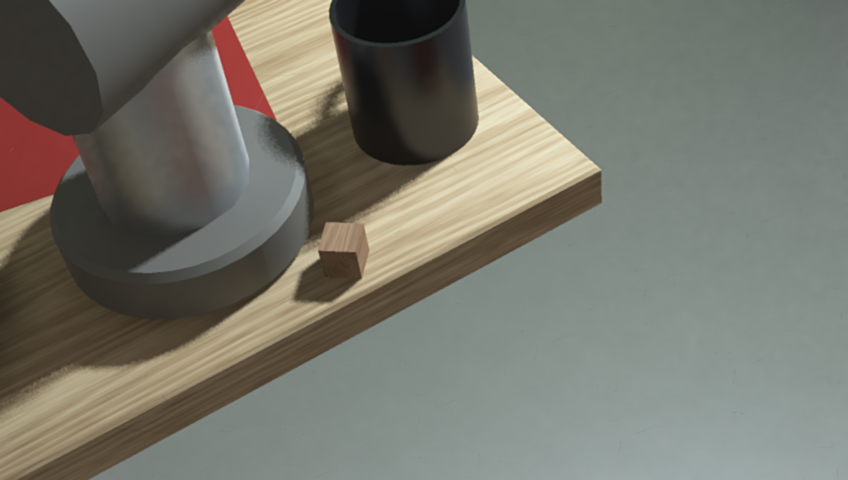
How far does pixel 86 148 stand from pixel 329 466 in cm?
112.5

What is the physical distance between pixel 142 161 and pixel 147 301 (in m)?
0.08

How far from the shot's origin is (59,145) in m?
0.76

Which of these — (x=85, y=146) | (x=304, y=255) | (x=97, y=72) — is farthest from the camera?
(x=304, y=255)

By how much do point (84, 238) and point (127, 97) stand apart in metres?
0.12

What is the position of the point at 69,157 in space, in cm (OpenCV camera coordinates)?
(-21.1, -4.9, 75.4)

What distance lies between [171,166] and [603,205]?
140.5 cm

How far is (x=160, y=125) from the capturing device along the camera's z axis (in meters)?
0.60

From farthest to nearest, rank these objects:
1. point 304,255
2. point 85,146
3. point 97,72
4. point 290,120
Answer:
point 290,120 → point 304,255 → point 85,146 → point 97,72

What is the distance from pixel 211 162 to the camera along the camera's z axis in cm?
63.0

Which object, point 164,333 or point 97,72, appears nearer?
point 97,72

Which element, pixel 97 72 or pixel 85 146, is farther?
pixel 85 146

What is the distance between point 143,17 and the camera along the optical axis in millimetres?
538

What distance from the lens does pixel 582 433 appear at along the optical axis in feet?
5.50

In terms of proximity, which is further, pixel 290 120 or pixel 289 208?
pixel 290 120

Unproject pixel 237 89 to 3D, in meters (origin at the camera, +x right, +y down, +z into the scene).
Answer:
(-0.115, -0.093, 0.780)

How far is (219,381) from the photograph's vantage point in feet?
2.08

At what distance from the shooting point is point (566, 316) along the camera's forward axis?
1817 mm

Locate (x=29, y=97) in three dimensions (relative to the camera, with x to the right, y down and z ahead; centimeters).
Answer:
(-17.9, -6.5, 57.4)

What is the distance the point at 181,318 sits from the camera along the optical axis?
654mm

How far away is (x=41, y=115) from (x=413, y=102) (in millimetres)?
198

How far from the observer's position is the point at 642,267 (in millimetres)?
1865

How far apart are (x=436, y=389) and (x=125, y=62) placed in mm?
1256
